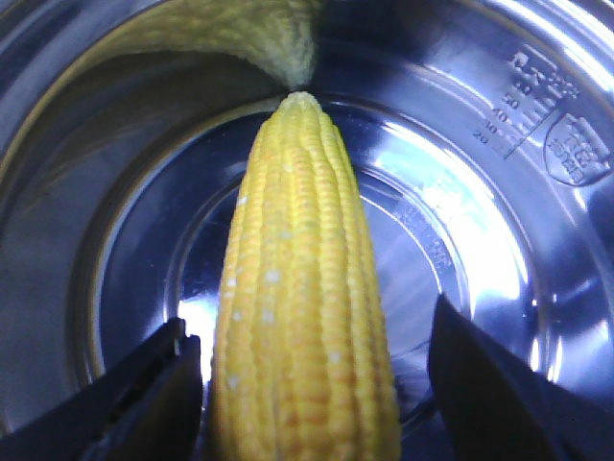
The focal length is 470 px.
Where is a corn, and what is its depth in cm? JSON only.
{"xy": [303, 389], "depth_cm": 9.3}
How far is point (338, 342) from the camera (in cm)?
9.9
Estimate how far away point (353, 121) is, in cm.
20.1
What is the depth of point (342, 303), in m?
0.106
